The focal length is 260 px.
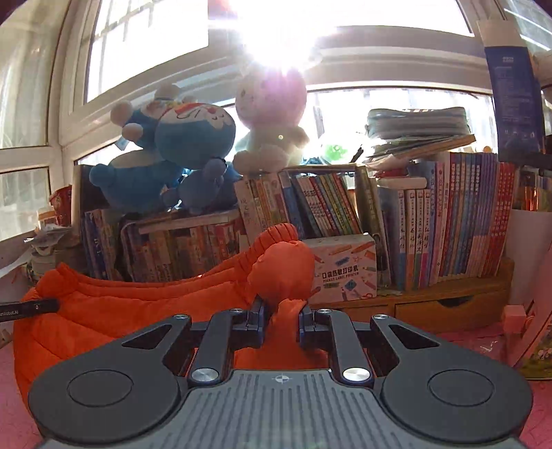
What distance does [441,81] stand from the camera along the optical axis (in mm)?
434

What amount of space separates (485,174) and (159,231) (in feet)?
1.994

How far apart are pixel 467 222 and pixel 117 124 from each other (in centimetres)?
66.6

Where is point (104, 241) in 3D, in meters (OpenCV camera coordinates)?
(-0.368, 0.007, 0.442)

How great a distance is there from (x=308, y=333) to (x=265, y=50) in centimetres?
56.4

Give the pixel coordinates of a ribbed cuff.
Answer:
(276, 237)

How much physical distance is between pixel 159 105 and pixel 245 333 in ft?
1.608

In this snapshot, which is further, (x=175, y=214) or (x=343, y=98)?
(x=343, y=98)

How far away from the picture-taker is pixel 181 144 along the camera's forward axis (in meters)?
0.395

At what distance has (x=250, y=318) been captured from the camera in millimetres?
103

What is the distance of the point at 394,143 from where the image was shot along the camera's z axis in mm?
367

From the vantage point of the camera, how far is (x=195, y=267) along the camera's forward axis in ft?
1.546

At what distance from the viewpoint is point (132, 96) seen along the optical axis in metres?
0.528

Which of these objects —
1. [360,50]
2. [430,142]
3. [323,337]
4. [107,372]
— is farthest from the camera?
[360,50]

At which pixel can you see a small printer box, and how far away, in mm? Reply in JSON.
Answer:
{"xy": [345, 269], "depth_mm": 381}

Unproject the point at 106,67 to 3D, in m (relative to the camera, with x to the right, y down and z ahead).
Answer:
(-0.564, -0.543, 0.543)

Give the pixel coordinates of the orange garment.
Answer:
(145, 304)

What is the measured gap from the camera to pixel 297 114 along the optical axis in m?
0.436

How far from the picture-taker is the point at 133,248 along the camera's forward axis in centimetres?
46.3

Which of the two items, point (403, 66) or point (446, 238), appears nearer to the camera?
point (446, 238)
